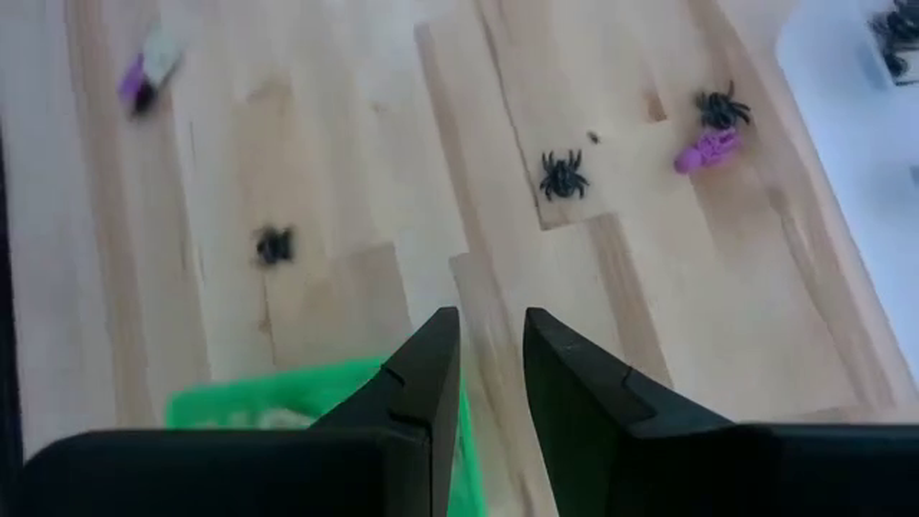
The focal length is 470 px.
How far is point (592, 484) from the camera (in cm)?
6.9
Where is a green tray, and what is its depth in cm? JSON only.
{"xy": [224, 407], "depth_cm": 25.1}
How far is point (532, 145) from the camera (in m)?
0.277
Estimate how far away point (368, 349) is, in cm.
27.5
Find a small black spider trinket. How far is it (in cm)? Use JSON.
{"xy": [276, 239], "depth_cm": 29.4}
